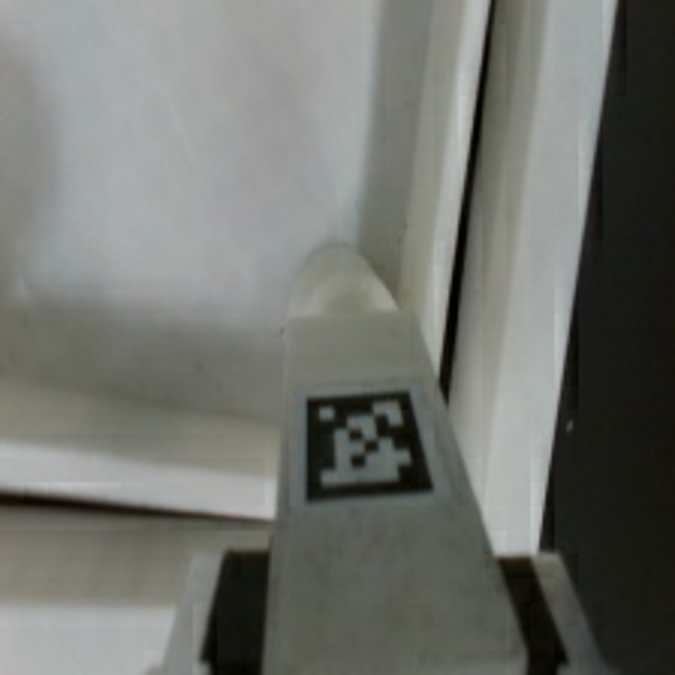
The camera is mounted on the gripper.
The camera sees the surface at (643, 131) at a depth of 17 cm.
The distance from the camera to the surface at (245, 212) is 14 cm.
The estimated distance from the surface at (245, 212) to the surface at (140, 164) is 3 cm.
